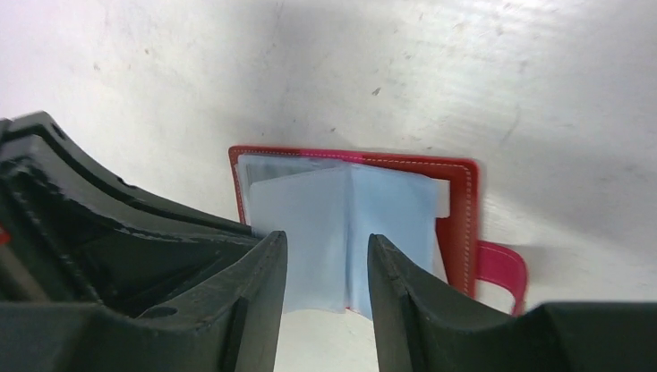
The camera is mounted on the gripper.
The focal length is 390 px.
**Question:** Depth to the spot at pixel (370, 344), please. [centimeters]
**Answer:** 25.4 centimeters

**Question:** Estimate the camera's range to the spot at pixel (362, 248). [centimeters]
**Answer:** 22.4 centimeters

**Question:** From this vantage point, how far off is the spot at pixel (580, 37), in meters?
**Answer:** 0.142 meters

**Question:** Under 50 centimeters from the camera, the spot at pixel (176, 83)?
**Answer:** yes

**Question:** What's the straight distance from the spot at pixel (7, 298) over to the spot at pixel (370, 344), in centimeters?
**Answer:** 19.8 centimeters

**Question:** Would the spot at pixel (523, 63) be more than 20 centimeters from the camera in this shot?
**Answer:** no

